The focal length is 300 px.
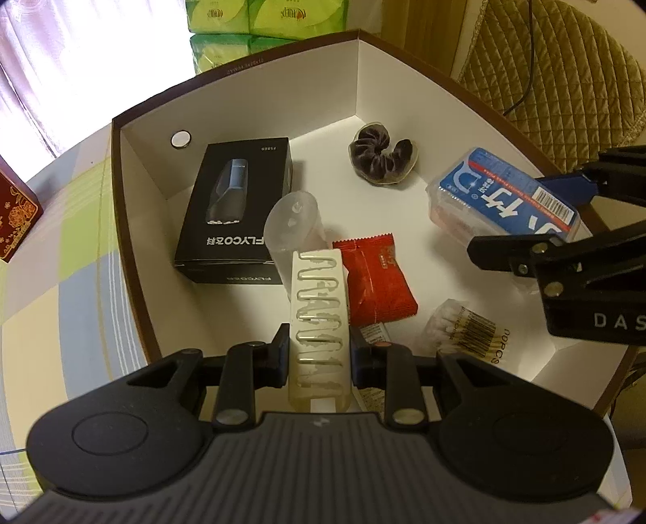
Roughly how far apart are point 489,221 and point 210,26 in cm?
41.9

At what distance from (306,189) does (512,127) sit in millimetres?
191

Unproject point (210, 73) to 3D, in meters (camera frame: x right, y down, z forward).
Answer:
(-0.092, -0.155, 0.205)

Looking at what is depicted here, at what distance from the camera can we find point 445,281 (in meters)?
0.237

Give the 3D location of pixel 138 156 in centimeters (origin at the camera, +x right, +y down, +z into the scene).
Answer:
(-16.4, -9.2, 22.3)

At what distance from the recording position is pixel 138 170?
213mm

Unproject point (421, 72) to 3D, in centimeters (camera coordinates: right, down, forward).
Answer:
(8.3, -15.5, 20.5)

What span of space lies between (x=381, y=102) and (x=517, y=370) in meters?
0.282

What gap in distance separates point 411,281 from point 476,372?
16.3 centimetres

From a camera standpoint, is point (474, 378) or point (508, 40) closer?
point (474, 378)

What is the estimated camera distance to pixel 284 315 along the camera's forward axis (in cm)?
22.9

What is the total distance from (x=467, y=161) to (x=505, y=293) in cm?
13.5

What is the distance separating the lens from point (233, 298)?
0.771 ft

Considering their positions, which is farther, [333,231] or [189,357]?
[333,231]

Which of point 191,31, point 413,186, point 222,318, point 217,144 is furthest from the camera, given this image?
point 191,31

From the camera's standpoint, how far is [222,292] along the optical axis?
237 millimetres

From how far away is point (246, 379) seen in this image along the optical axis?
77mm

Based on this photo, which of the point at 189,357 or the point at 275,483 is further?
the point at 189,357

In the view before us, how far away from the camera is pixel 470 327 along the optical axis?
188 mm

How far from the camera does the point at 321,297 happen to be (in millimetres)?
146

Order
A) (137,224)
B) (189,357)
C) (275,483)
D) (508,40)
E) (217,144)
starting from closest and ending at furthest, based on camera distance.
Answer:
(275,483)
(189,357)
(137,224)
(217,144)
(508,40)

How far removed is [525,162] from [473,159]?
52 mm

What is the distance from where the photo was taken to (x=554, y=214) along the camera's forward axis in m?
0.125
